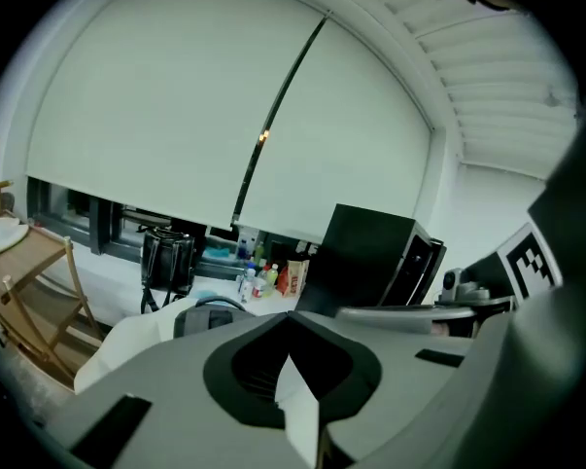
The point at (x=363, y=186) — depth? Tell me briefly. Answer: Approximately 97.2 cm.
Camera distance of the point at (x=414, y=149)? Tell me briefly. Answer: Looks like 112.5 cm.
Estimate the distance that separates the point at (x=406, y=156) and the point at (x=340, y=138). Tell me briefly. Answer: approx 85.5 cm
